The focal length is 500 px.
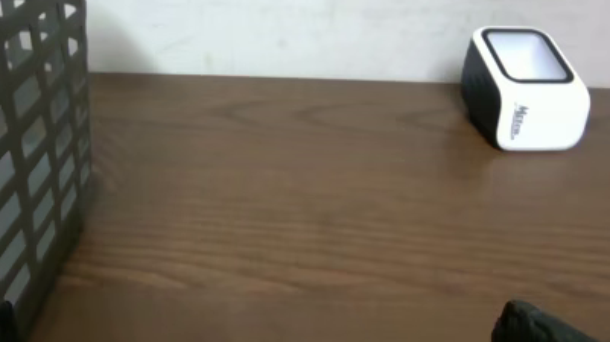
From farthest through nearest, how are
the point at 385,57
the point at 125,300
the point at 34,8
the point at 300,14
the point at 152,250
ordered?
the point at 385,57 → the point at 300,14 → the point at 152,250 → the point at 125,300 → the point at 34,8

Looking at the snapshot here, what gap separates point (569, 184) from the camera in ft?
1.509

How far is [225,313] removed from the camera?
0.996 ft

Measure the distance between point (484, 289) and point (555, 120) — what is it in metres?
0.225

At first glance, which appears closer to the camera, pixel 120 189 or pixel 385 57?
pixel 120 189

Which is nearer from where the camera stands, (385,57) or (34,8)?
(34,8)

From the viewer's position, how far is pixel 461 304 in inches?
12.96

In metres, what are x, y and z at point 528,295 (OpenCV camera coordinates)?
(0.145, 0.081, 0.341)

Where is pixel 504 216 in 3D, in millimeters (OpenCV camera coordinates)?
(156, 36, 411)

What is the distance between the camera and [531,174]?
18.49 inches

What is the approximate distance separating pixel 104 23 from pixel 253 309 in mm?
417

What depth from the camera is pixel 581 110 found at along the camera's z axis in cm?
48.6

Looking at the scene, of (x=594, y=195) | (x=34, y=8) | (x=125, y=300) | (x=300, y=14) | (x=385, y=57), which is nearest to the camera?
(x=34, y=8)

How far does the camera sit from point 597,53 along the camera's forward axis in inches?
24.87

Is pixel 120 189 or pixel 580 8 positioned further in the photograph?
pixel 580 8

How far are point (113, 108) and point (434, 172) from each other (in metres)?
0.335

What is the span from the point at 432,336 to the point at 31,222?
239 millimetres

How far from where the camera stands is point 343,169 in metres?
0.449

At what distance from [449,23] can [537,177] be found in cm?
22.5

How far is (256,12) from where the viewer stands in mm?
569

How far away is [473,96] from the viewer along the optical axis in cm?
53.9

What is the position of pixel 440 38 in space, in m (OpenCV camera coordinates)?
(0.160, -0.159, 0.605)

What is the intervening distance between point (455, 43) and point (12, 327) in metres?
0.600
